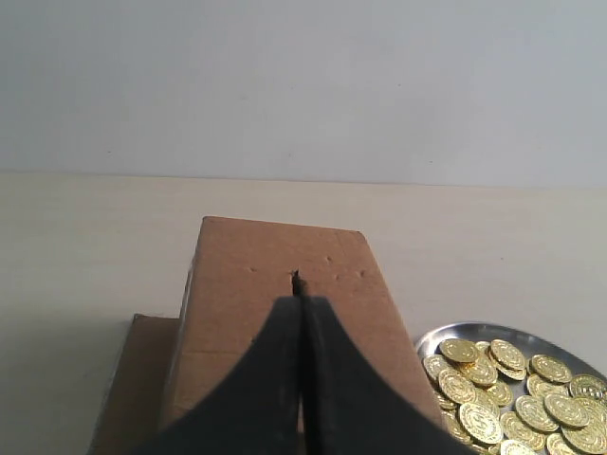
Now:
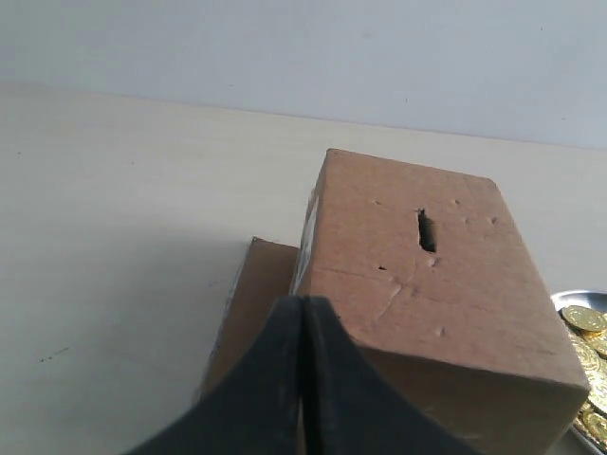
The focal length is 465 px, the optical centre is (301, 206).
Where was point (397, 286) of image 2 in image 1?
hidden
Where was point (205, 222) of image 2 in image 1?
[80, 304]
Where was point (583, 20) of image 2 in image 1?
[432, 77]
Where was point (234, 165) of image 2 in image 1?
[114, 236]
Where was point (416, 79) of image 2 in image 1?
[295, 135]
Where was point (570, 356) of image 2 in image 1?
[430, 403]
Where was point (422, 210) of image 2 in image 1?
[296, 272]
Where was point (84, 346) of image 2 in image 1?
out of view
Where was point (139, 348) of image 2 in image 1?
out of view
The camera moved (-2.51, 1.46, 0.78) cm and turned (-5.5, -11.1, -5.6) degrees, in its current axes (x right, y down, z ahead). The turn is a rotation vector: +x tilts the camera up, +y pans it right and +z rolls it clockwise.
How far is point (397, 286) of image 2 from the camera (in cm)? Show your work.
Same point in image 1: hidden, so can't triangulate
Estimated depth ≈ 24.5 cm
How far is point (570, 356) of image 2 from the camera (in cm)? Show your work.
Same point in image 1: (430, 403)
Lens distortion: small
Corrected for the turn = (430, 403) rotated by (5.5, 11.1, 5.6) degrees = (508, 380)
Parallax in x = 508 - 570 = -62 px
Pixels from centre = 508 - 301 = 207 px
Depth = (focal length × move right - pixels from centre × move ahead) / parallax = (465 × (-2.51) - 207 × 0.78) / (-62) = (-1167.15 - 161.46) / (-62) = -1328.61 / (-62) = 21.4 cm
